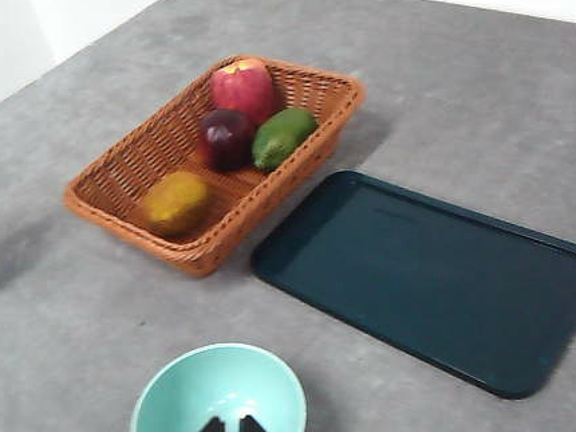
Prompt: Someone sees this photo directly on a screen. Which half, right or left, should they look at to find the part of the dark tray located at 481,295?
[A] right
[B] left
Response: A

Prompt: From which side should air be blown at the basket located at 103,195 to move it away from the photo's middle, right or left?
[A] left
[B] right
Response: B

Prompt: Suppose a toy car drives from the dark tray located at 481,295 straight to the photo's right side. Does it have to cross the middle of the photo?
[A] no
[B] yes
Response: A

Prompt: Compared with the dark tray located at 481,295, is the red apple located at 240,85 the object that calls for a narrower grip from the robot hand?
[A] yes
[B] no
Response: A

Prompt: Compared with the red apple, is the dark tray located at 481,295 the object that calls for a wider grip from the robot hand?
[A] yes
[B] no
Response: A

